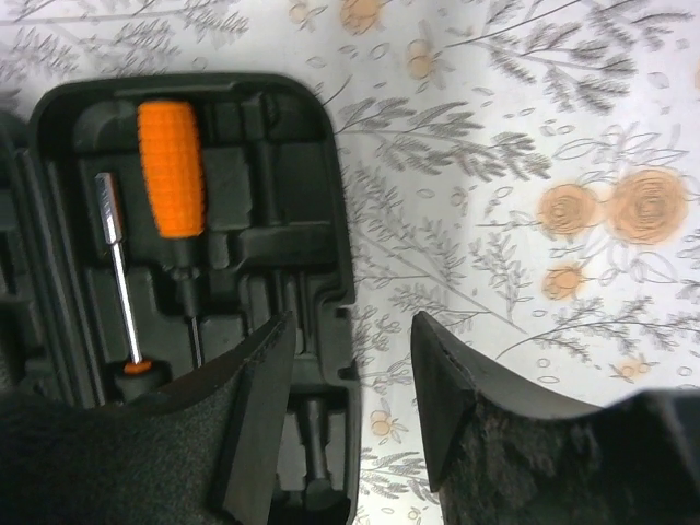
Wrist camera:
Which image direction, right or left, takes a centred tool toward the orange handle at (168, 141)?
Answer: Left.
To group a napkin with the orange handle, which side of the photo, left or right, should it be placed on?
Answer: Left.
